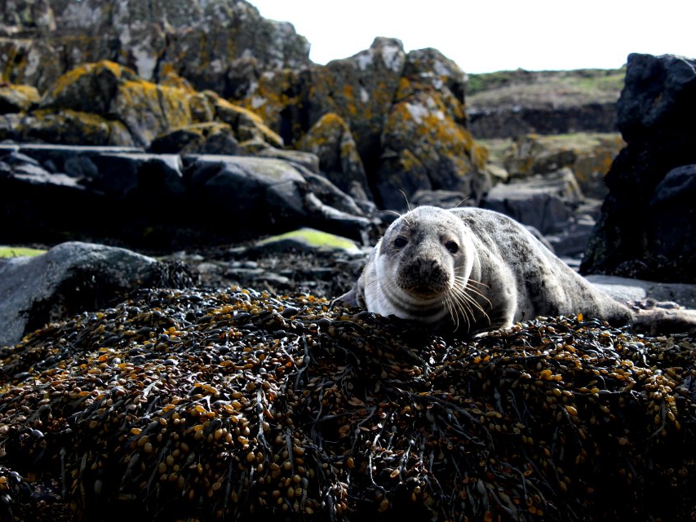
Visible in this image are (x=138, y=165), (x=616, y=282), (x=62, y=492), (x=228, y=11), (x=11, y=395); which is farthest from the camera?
(x=228, y=11)

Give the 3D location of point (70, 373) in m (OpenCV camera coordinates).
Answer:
(-1.70, 0.69, 3.89)

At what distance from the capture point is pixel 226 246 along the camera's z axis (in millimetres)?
11943

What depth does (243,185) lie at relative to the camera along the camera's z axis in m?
12.3

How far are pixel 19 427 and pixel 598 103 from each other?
45970 millimetres

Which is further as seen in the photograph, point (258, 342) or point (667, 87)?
point (667, 87)

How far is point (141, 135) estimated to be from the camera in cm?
1770

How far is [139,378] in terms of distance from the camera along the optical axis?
3.59 meters

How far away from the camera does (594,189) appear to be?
28.5m

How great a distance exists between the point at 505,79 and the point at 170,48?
36.5 m

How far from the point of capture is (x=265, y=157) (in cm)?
1737

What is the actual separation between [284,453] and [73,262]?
12.9 feet

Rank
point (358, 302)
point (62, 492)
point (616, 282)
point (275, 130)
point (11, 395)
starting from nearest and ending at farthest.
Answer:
point (62, 492), point (11, 395), point (358, 302), point (616, 282), point (275, 130)

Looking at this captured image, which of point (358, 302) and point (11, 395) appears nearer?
point (11, 395)

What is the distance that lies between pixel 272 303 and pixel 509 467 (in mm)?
2264

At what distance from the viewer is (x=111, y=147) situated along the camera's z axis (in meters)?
14.7

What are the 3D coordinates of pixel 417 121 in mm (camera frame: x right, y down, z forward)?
(2515, -5074, 22799)

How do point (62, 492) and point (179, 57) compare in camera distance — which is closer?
point (62, 492)

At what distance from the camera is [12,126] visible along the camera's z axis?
16.5 m

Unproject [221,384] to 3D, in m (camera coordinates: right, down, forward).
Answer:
(-0.70, 0.69, 3.51)

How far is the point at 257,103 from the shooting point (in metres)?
24.2

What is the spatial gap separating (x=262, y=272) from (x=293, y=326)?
551cm

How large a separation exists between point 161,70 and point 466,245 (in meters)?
25.4
